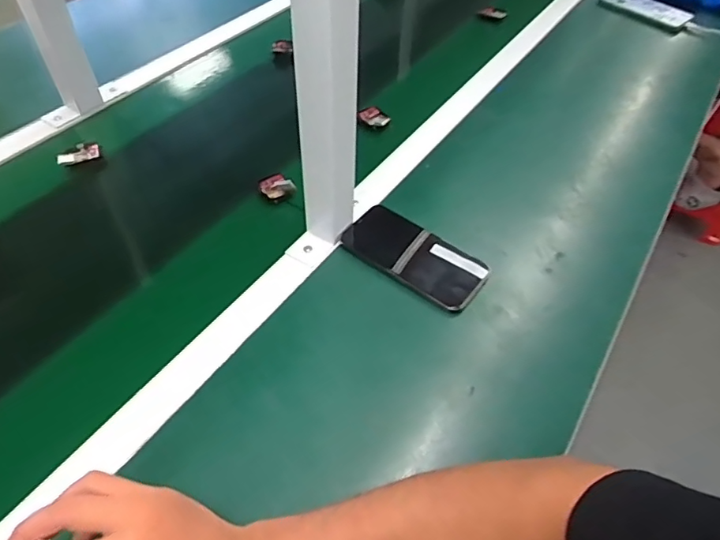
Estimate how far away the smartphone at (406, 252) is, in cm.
58.0
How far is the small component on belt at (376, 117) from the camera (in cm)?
75.4
